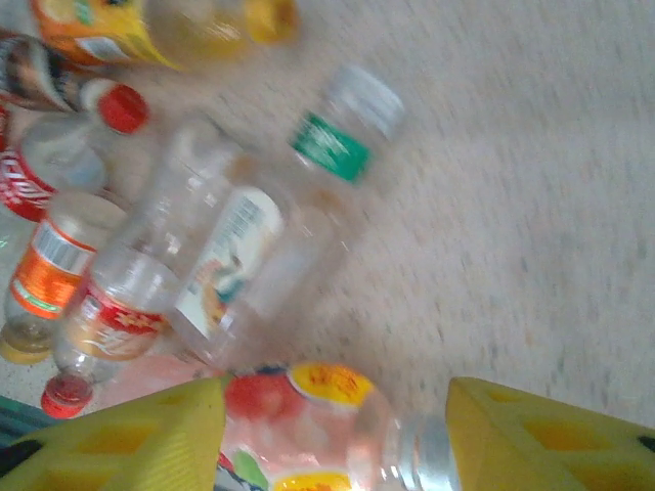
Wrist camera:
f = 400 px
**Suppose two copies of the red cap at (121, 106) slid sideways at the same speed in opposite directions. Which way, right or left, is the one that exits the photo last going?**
Right

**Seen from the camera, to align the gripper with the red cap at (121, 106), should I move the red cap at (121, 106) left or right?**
Right

